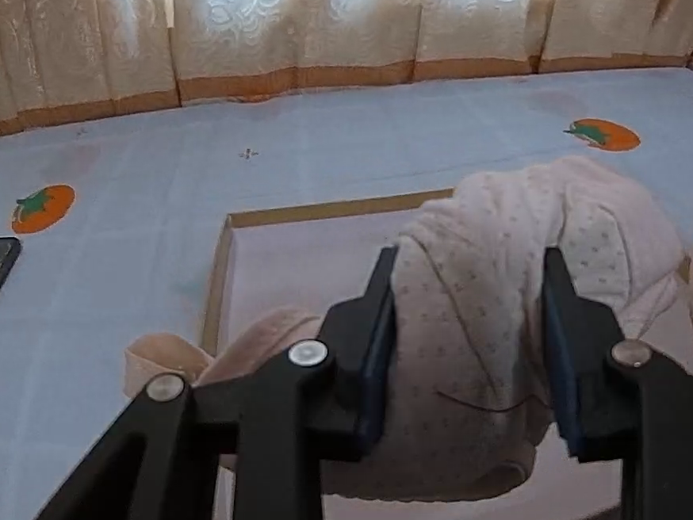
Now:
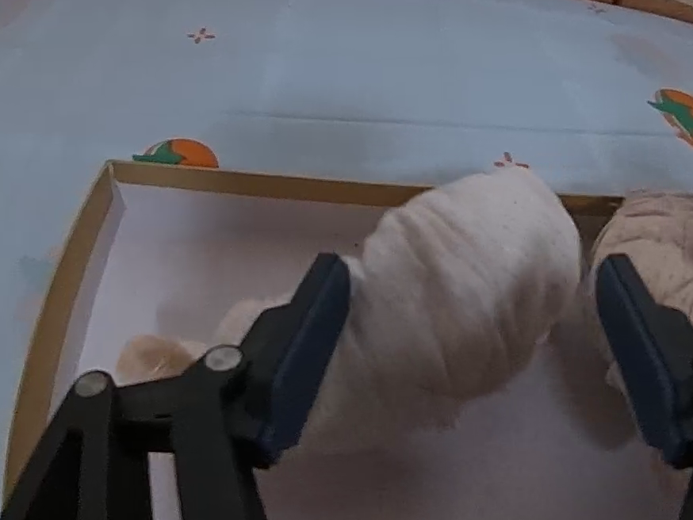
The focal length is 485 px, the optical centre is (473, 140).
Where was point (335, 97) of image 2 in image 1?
[350, 171]
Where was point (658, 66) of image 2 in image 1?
[568, 106]
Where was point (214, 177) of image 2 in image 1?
[300, 210]
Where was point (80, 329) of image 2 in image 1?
[226, 309]
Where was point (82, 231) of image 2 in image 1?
[221, 251]
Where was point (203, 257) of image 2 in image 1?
[296, 261]
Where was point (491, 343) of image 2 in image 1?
moved
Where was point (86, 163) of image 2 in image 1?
[197, 234]
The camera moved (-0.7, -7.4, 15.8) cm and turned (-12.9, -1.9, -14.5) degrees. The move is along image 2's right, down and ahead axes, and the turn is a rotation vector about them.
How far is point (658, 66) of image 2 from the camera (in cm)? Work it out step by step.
Match in image 1: (568, 106)
Lens distortion: too large to triangulate
Depth ~ 45.5 cm
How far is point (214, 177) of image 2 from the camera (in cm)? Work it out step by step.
Match in image 1: (300, 210)
Lens distortion: too large to triangulate
Depth ~ 18.8 cm
